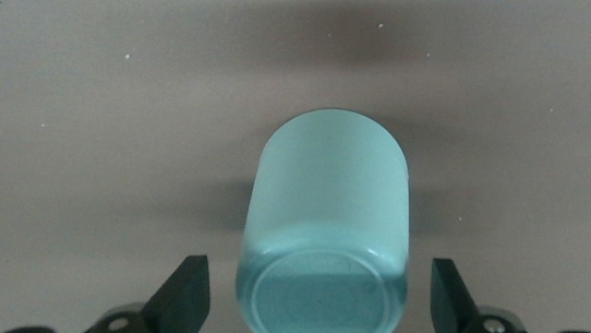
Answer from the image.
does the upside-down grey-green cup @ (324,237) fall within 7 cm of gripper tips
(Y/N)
Y
